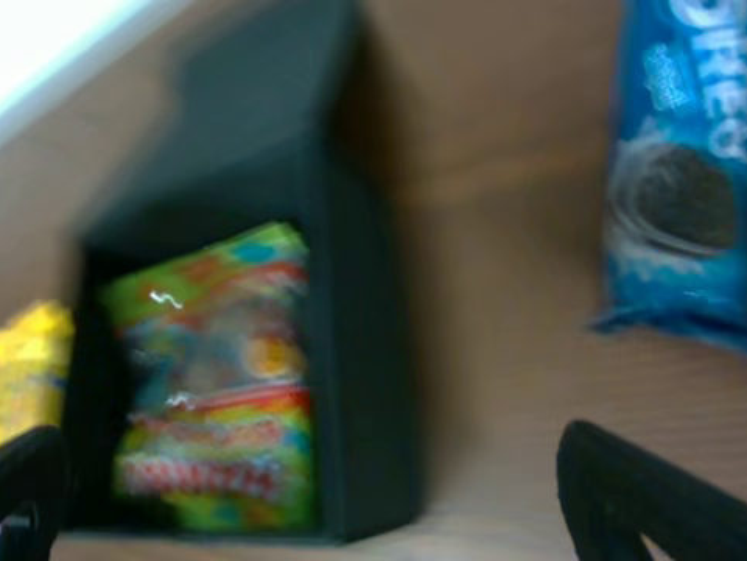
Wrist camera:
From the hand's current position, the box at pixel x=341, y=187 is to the right.
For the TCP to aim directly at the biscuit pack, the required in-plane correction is 13.8 centimetres to the right and 3.1 centimetres up.
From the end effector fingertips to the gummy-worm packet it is 21.1 centimetres.
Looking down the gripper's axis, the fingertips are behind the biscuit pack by 10.7 centimetres.
